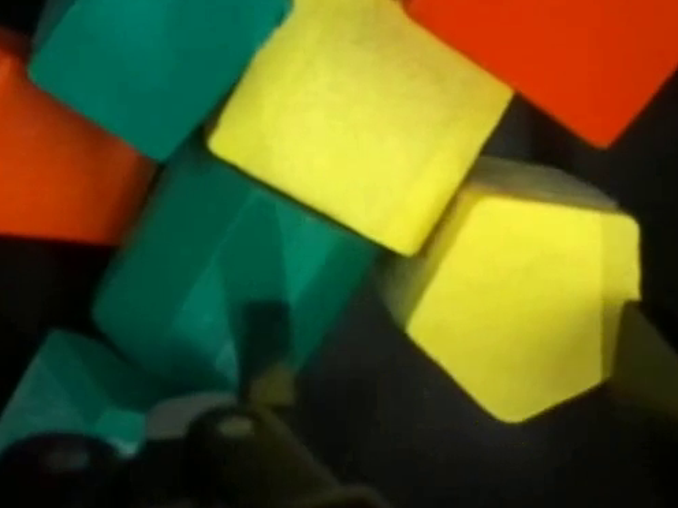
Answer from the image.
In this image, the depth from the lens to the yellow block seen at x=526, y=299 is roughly 0.168 metres.
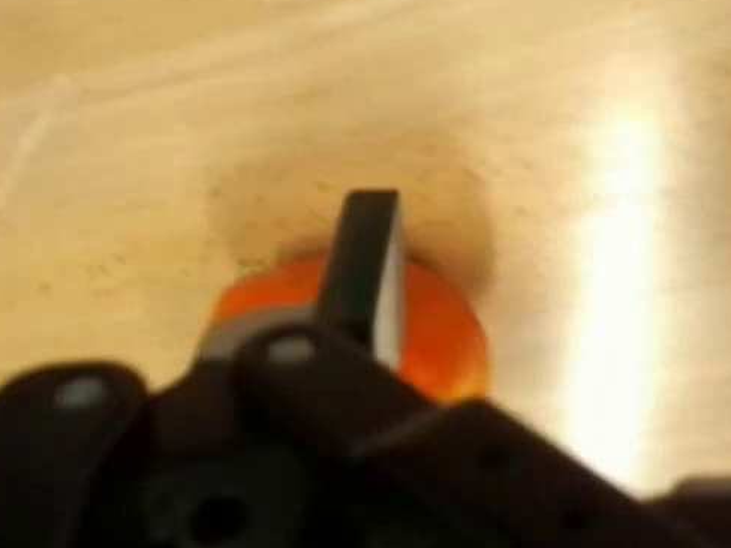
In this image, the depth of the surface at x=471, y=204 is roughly 0.335 metres.
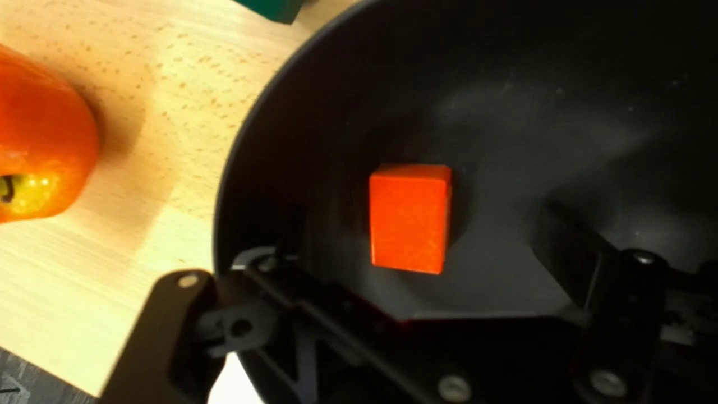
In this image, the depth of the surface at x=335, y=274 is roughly 0.173 metres.
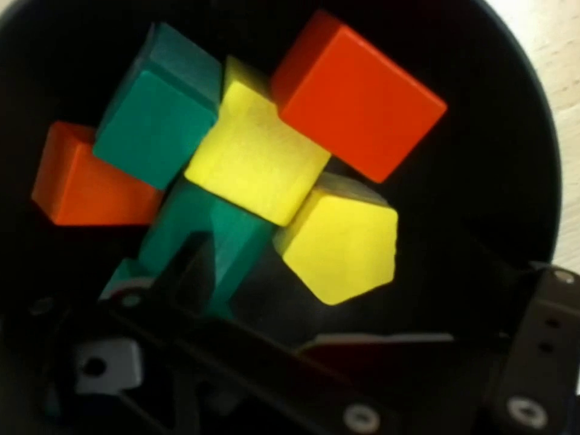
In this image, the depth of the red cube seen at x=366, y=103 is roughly 0.127 metres.
